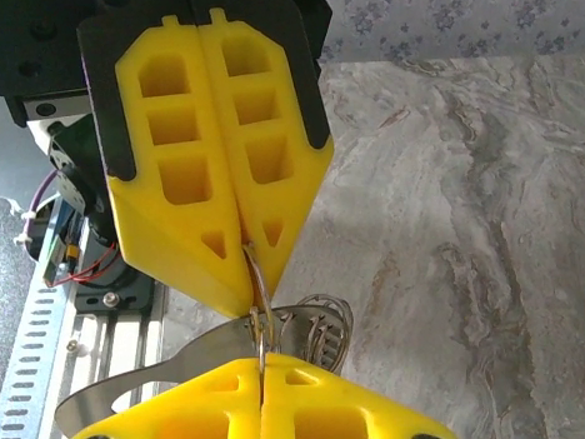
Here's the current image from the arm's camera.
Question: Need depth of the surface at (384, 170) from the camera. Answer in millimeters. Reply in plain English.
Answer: Along the camera's viewing axis, the surface at (384, 170) is 549 millimeters out.

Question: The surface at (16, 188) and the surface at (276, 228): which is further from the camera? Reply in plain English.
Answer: Comparing the surface at (16, 188) with the surface at (276, 228), the object at greater depth is the surface at (16, 188).

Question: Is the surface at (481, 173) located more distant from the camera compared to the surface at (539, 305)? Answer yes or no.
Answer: Yes.

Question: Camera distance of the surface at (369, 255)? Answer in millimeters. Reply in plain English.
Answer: The camera is separated from the surface at (369, 255) by 483 millimeters.

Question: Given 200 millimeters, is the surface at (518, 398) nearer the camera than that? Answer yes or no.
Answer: No.

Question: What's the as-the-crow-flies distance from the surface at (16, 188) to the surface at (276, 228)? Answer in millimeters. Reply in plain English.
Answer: Straight-line distance, the surface at (16, 188) to the surface at (276, 228): 508 millimeters.

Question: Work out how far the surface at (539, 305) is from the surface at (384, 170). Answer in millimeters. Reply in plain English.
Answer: The distance from the surface at (539, 305) to the surface at (384, 170) is 200 millimeters.

